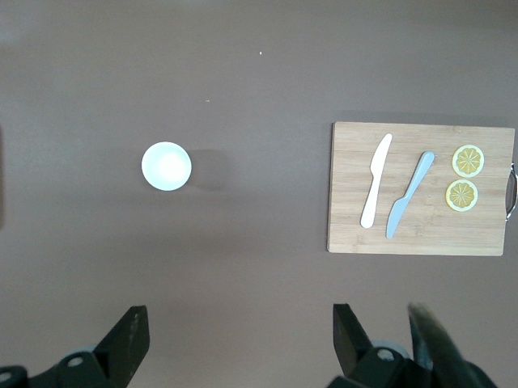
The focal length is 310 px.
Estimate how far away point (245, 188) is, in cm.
57.7
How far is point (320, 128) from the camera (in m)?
0.57
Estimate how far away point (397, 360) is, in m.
0.10
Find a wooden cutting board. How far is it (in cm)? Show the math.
Pixel: (430, 228)
Edge pixels: (418, 254), (423, 125)
Size in the image = √((423 − 418)² + (254 − 125)²) = 129 px
Physical size ≈ 23.6 cm
Depth = focal length × physical size / size in the image = 310 × 23.6 / 129 = 56.7 cm
